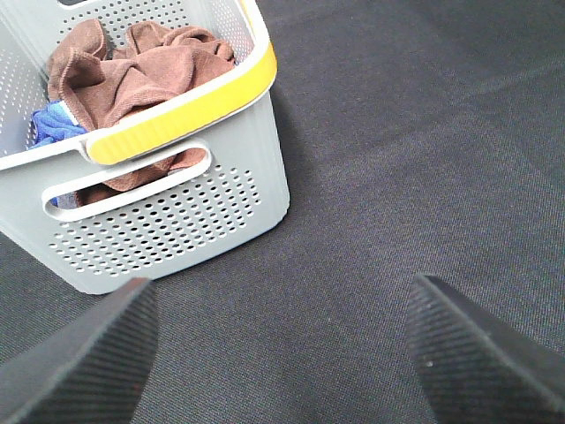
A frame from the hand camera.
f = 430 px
**what's the real distance the point at 312,160 to the point at 31,403
Answer in inches. Reply in plain English.**
I get 17.3 in.

**how far between the blue cloth at 53,124 and the point at 276,94
Answer in inches. Reply in plain English.**
Straight line: 10.5 in.

**Locate the grey perforated basket with one point.**
177,222

